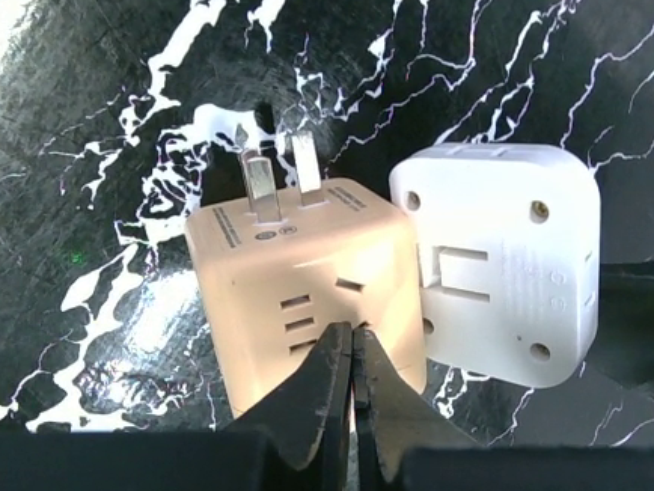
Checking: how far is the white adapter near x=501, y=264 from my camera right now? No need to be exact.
15 cm
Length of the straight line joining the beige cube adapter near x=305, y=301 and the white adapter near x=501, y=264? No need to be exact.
5 cm
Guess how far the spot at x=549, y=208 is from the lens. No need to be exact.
14 cm
